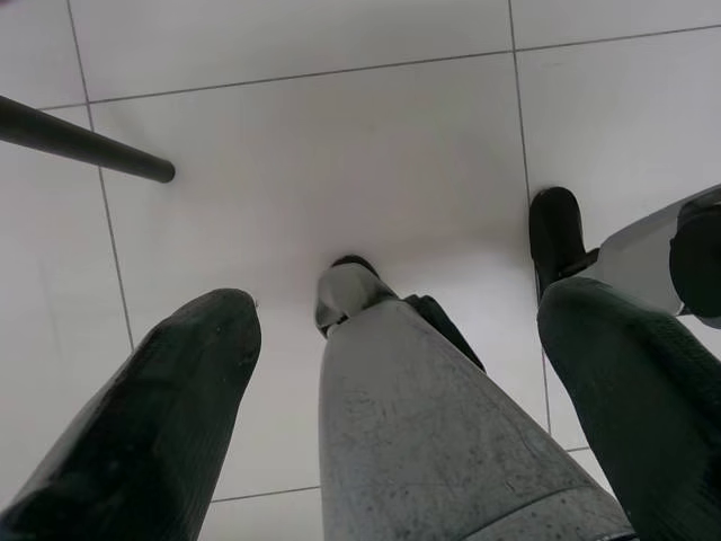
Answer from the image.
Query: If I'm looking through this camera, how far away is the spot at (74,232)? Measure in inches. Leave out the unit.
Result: 23.2
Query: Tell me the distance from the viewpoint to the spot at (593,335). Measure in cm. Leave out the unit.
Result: 8.3
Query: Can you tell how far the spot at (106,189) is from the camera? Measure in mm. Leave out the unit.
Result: 583
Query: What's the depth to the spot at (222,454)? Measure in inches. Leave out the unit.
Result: 3.3
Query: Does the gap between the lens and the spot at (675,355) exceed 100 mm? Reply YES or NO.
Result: NO
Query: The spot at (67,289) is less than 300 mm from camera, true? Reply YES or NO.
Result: NO
